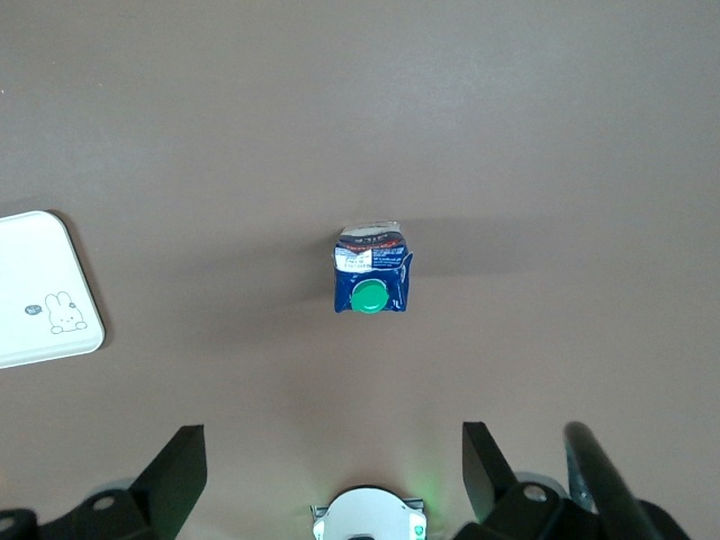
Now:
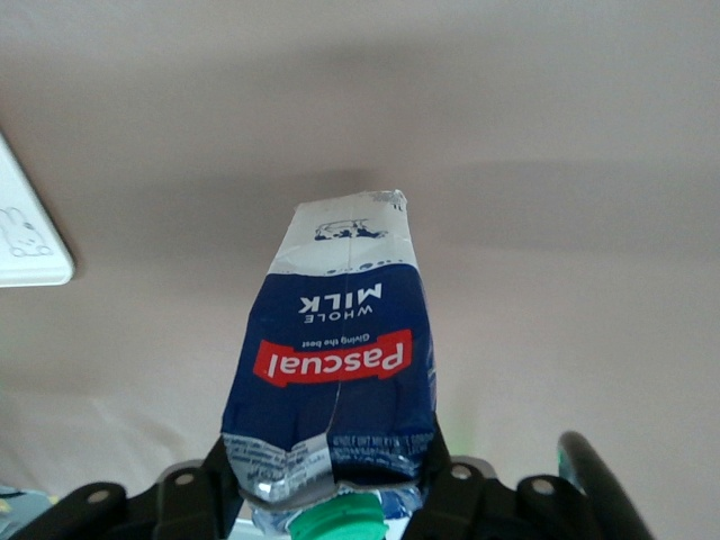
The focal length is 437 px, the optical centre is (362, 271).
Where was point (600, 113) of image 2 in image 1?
[463, 179]
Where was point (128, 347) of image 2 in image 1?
[141, 408]
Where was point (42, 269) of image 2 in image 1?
[77, 342]
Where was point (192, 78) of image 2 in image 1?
[212, 183]
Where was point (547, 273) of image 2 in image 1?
[459, 287]
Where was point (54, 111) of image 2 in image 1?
[110, 215]
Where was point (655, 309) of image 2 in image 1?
[535, 303]
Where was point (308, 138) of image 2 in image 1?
[289, 214]
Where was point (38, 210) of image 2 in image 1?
[84, 290]
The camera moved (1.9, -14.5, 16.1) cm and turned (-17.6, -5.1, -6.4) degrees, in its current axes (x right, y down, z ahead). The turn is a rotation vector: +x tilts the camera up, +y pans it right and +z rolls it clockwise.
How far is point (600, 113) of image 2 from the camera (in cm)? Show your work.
Match in image 1: (463, 179)
Lens distortion: small
Corrected for the turn = (463, 179) rotated by (17.6, 5.1, 6.4) degrees = (540, 36)
Disparity in y = 36 - 113 = -77 px
Pixels from centre = 36 - 271 = -235 px
Depth = (focal length * move down - pixels from centre * move ahead) / disparity = (437 * (-14.5) - (-235) * 16.1) / (-77) = (-6336.5 - (-3783.5)) / (-77) = -2553 / (-77) = 33.2 cm
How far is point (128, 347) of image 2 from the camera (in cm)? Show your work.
Match in image 1: (141, 408)
Lens distortion: small
Corrected for the turn = (141, 408) rotated by (17.6, 5.1, 6.4) degrees = (190, 246)
Disparity in y = 246 - 347 = -101 px
Pixels from centre = 246 - 271 = -25 px
Depth = (focal length * move down - pixels from centre * move ahead) / disparity = (437 * (-14.5) - (-25) * 16.1) / (-101) = (-6336.5 - (-402.5)) / (-101) = -5934 / (-101) = 58.8 cm
